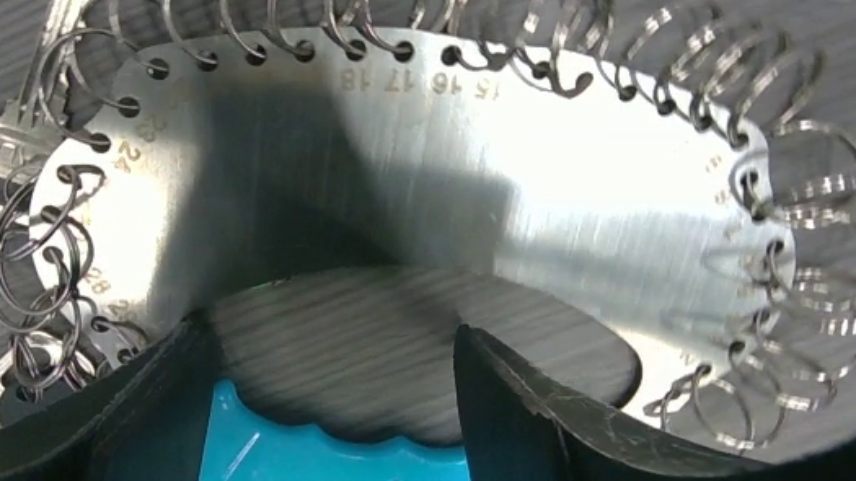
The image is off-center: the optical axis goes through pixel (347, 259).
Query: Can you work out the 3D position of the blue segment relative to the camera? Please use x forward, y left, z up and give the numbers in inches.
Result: (6.2, 0.8, -2.0)
